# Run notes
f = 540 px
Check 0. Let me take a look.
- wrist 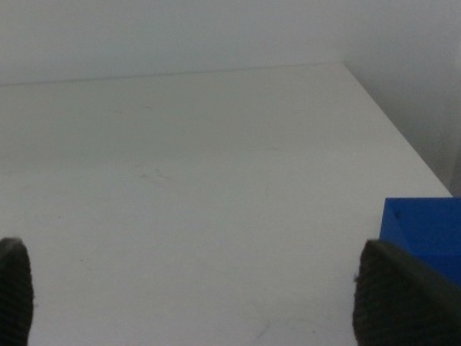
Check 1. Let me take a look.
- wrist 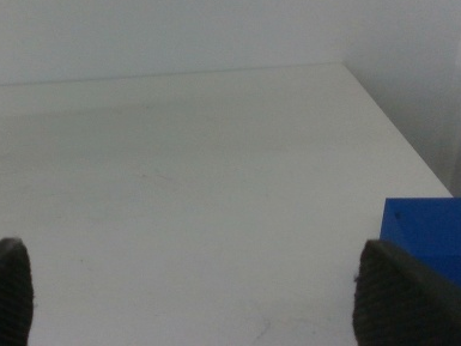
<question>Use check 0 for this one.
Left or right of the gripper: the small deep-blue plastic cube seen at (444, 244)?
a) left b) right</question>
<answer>b) right</answer>
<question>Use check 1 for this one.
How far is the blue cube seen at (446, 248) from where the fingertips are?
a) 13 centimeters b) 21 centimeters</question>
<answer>b) 21 centimeters</answer>
